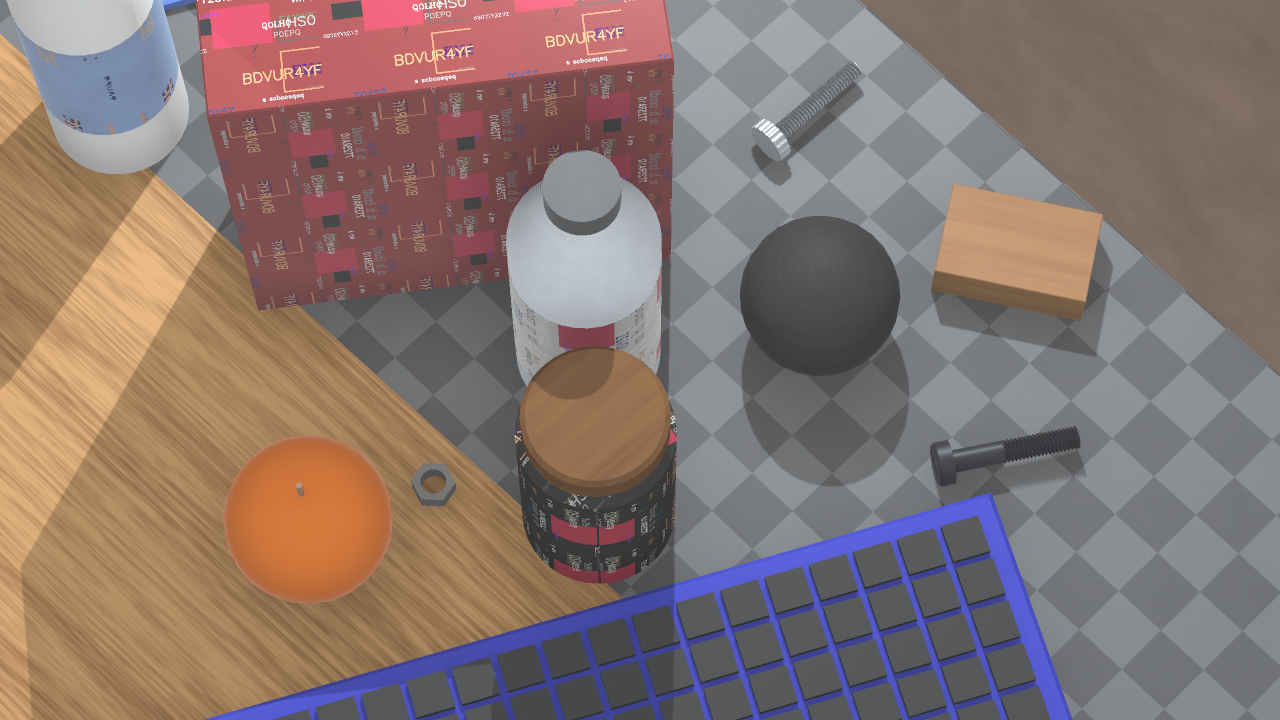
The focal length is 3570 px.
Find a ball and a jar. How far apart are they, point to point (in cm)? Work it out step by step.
Ball: pixel (819, 295), depth ≈ 145.4 cm
Jar: pixel (596, 464), depth ≈ 136.7 cm
Offset across the image ≈ 11.2 cm
Depth offset = 145.4 - 136.7 = 8.7 cm
Total distance = sqrt(offset across the image^2 + depth offset^2) = sqrt(11.2^2 + 8.7^2) = 14.2 cm
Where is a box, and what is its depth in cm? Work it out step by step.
Pixel: (420, 129)
Edge pixels: (217, 156), (672, 110)
Size in the image = sqrt((672 - 217)^2 + (156 - 110)^2) = 457 px
Actual size ≈ 17.7 cm
Depth = focal length * actual size / size in the image = 3570 * 17.7 / 457 = 138.3 cm
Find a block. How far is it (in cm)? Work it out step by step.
Pixel: (1017, 252)
Edge pixels: (942, 237), (1092, 267)
Size in the image = sqrt((1092 - 942)^2 + (267 - 237)^2) = 153 px
Actual size ≈ 6.4 cm
Depth = focal length * actual size / size in the image = 3570 * 6.4 / 153 = 149.3 cm
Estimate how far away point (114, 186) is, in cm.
154.1
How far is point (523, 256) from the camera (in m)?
1.392
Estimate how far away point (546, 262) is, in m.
1.383
